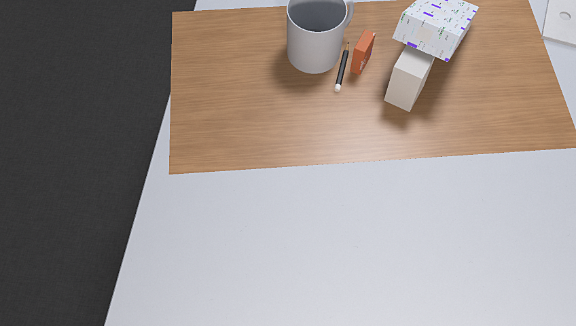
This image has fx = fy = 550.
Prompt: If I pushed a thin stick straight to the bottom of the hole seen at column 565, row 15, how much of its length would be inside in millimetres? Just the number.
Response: 4

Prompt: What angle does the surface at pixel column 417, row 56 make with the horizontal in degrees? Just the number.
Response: 0

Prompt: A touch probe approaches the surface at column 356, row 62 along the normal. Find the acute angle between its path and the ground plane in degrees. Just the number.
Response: 0

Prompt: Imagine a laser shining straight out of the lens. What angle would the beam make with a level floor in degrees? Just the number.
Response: 63

